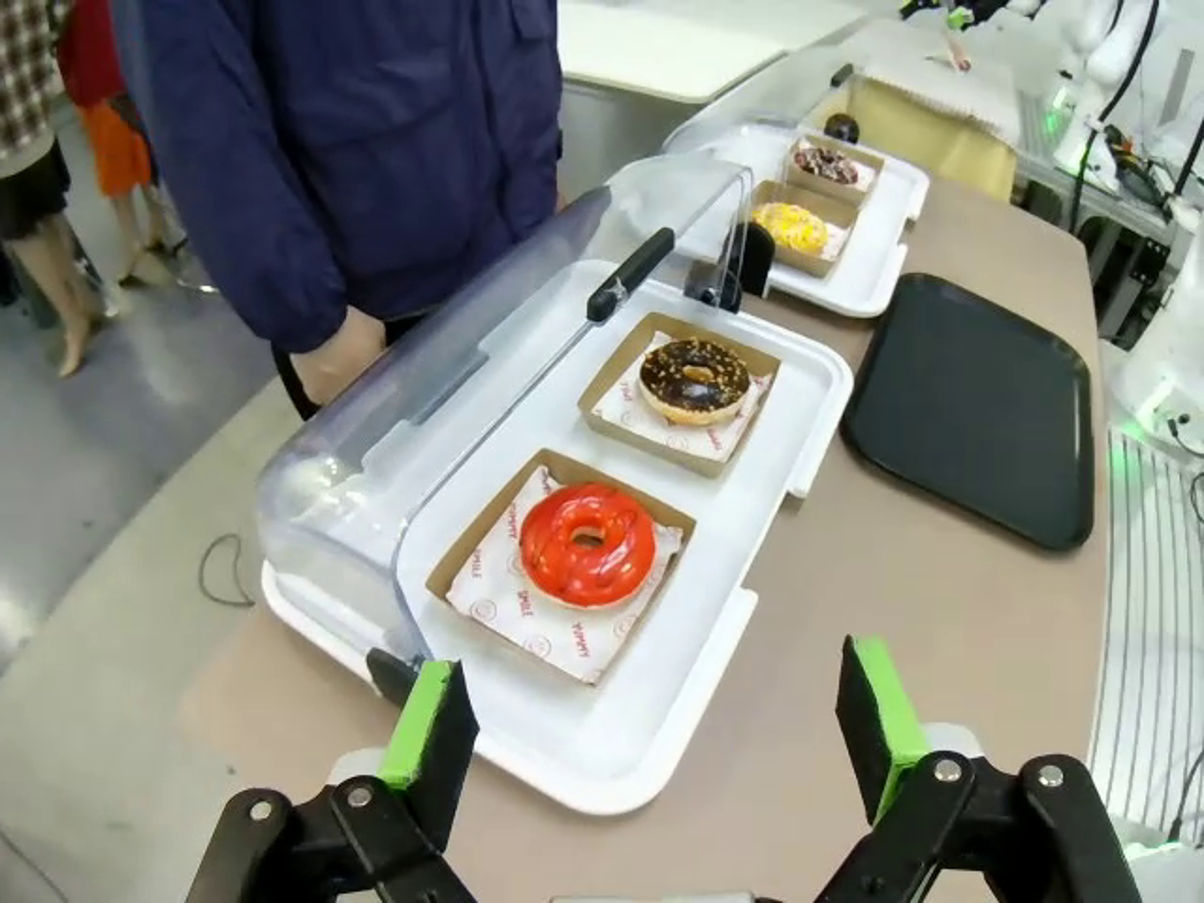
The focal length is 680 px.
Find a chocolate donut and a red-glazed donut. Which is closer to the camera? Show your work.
Chocolate donut: at (691, 377), depth ≈ 56.1 cm
Red-glazed donut: at (587, 540), depth ≈ 47.4 cm
Comparison: 47.4 < 56.1
Answer: red-glazed donut
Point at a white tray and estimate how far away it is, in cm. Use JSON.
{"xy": [599, 747], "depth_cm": 39.8}
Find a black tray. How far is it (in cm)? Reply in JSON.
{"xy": [971, 399], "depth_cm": 62.0}
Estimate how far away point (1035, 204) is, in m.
1.980
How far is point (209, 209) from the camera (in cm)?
40.7
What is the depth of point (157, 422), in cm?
172.8
